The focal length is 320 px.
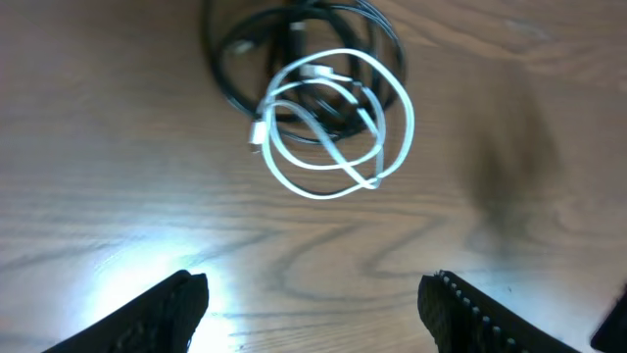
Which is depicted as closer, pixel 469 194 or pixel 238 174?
pixel 238 174

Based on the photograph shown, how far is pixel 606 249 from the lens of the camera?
0.508 meters

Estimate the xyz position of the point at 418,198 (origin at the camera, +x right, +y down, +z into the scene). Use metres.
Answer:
(0.107, 0.022, 0.330)

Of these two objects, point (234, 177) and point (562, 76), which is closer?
point (234, 177)

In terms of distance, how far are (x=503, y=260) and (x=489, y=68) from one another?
0.774 ft

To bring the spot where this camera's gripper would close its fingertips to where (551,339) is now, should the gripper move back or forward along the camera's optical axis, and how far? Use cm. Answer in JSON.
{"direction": "back", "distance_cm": 3.5}

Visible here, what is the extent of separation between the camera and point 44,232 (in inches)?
7.93

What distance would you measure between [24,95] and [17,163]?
0.041 meters

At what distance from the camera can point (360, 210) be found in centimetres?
30.1

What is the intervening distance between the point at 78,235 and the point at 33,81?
10.0cm

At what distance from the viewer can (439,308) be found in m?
0.092

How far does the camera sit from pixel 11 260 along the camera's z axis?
196mm

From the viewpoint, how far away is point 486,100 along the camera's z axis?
14.08 inches

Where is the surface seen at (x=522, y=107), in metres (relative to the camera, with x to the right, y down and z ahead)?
(0.252, -0.085, 0.385)

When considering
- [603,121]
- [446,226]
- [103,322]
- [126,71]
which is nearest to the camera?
[103,322]

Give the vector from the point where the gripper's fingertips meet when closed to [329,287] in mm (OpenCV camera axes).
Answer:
(14, 69, 200)

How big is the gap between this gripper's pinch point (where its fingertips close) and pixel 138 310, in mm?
46

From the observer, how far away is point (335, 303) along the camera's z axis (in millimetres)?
300

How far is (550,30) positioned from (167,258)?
1.622ft

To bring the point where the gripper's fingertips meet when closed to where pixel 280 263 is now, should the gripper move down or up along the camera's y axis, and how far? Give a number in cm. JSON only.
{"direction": "down", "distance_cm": 4.0}

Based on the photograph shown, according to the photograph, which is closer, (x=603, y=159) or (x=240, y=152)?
(x=240, y=152)

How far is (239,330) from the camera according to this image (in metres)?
0.263

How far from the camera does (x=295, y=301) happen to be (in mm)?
282

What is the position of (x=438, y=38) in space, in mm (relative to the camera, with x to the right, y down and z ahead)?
(124, -139, 319)

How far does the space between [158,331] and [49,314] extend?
0.197m

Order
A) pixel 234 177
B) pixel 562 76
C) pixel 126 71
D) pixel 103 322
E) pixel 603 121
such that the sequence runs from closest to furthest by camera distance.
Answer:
pixel 103 322 < pixel 126 71 < pixel 234 177 < pixel 562 76 < pixel 603 121

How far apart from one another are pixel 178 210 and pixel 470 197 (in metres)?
0.306
